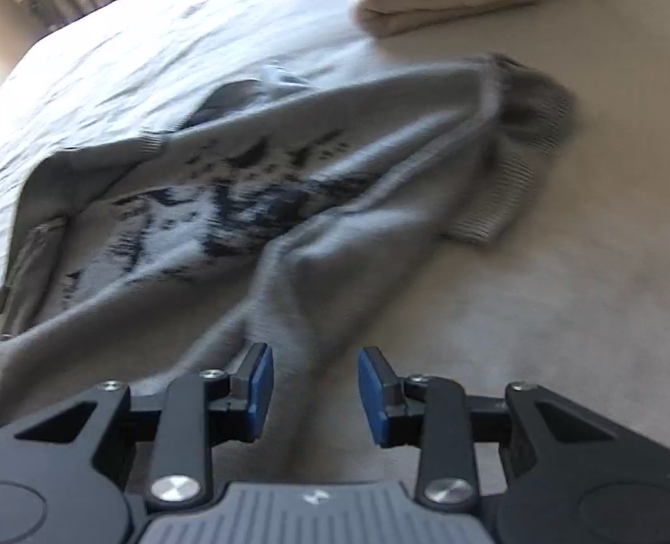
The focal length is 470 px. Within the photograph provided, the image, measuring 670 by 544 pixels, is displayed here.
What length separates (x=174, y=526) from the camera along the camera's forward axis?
5.0cm

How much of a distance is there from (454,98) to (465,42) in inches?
4.13

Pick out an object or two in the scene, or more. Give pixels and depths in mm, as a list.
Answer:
- ribbed cuff (496, 197): 209 mm

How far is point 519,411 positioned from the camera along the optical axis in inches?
3.07

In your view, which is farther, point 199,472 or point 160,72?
point 160,72

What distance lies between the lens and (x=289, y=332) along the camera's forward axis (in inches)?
6.18

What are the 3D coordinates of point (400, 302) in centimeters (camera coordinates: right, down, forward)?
(2.9, 1.3, 20.1)

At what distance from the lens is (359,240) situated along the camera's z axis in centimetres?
17.5

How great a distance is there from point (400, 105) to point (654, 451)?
223 mm

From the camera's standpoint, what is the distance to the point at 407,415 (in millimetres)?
89

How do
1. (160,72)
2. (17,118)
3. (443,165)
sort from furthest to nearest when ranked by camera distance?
1. (17,118)
2. (160,72)
3. (443,165)

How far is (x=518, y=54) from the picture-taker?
27.9cm

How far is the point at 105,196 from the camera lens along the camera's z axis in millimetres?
291

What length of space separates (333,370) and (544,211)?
0.412 ft

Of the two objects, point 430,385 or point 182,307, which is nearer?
point 430,385

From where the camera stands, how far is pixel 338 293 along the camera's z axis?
0.17m

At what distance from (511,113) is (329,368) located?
0.544 ft

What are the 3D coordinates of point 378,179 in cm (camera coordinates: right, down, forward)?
(2.0, -4.3, 21.2)
